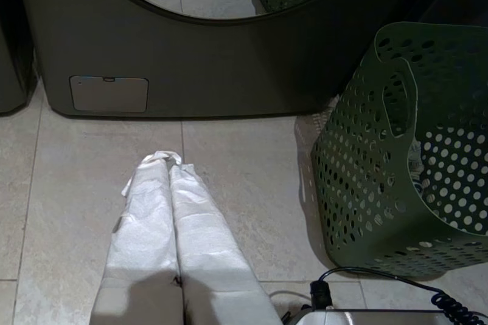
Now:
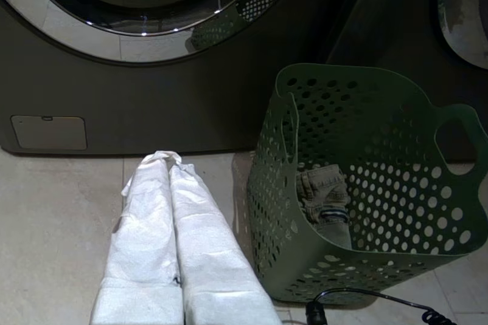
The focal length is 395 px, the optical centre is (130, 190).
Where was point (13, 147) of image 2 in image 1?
[66, 110]
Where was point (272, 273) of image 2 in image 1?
[354, 246]
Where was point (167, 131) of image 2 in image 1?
[228, 94]
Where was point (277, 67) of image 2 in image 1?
[365, 25]
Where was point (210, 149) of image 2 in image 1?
[272, 112]
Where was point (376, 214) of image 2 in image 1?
[458, 185]
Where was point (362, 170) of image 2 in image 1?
[442, 138]
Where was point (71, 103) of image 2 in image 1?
[138, 63]
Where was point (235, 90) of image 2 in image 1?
[314, 50]
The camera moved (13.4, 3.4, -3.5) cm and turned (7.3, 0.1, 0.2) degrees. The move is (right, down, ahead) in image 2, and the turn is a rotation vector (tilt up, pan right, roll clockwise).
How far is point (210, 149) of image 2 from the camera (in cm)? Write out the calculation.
In image 1: (272, 112)
Lens distortion: small
Corrected for the turn = (272, 112) rotated by (-7.3, -0.1, -0.2) degrees = (269, 163)
Disparity in x = 269 − 210 = 59 px
Pixels from centre = 269 − 130 = 139 px
Depth = (focal length × move right − pixels from centre × move ahead) ÷ disparity = (395 × 13.4 − 139 × (-3.5)) ÷ 59 = (5293 − (-486.5)) ÷ 59 = 5779.5 ÷ 59 = 98.0 cm
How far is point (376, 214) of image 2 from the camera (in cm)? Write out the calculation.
In image 1: (458, 185)
Lens distortion: too large to triangulate
Depth ≈ 75.5 cm
